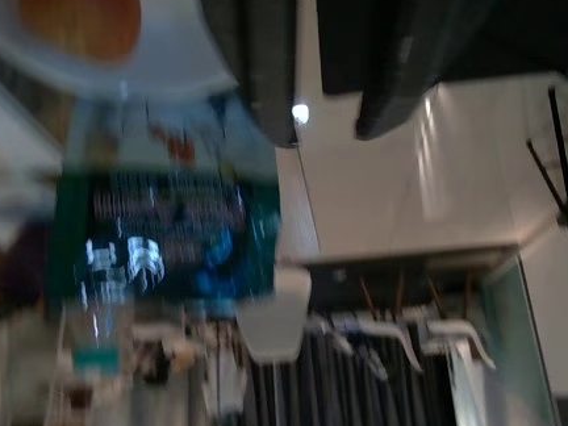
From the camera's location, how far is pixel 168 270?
0.311 m

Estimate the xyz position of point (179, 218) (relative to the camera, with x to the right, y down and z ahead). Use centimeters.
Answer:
(-6.3, 0.3, 31.3)

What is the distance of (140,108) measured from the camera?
0.323 metres

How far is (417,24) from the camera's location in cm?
7.0

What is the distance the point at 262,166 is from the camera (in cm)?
33.1

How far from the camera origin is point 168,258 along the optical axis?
0.311 meters

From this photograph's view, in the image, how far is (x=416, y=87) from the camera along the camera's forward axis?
0.083 meters

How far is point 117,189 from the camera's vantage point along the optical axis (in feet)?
1.011

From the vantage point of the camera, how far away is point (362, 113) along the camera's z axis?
0.097m

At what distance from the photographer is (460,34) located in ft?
0.242
